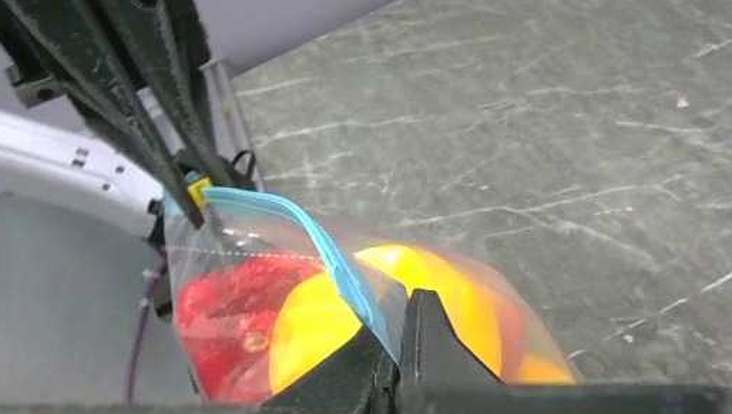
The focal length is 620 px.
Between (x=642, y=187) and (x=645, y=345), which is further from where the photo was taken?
(x=642, y=187)

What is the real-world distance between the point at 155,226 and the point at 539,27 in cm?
47.2

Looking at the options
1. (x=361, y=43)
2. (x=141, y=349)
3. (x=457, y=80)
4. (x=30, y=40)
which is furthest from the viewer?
(x=361, y=43)

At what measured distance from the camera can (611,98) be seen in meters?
0.632

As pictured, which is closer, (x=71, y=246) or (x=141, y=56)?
(x=141, y=56)

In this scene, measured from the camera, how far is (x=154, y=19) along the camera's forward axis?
22.7cm

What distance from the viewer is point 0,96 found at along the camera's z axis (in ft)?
2.549

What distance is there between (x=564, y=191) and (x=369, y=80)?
27.8cm

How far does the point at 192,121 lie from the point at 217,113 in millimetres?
568

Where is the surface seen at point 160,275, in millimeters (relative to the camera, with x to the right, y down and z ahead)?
(-215, 73, 681)

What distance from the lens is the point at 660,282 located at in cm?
52.2

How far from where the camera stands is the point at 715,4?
2.141ft

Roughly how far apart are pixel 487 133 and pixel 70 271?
0.489 meters

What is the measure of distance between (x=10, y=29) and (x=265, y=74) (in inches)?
22.52

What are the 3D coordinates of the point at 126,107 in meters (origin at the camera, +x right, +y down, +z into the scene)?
(-0.084, -0.035, 0.231)

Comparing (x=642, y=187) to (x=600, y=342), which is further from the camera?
(x=642, y=187)

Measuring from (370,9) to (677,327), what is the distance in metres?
0.556

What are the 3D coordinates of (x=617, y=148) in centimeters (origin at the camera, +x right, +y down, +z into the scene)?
(25.4, -5.9, 60.1)

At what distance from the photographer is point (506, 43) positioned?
2.338 ft

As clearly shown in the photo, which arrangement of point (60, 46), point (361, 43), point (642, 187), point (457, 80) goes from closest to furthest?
point (60, 46), point (642, 187), point (457, 80), point (361, 43)

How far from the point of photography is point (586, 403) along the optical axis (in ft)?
0.108

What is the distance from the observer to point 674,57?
63.5 cm

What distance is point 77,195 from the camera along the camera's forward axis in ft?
1.711
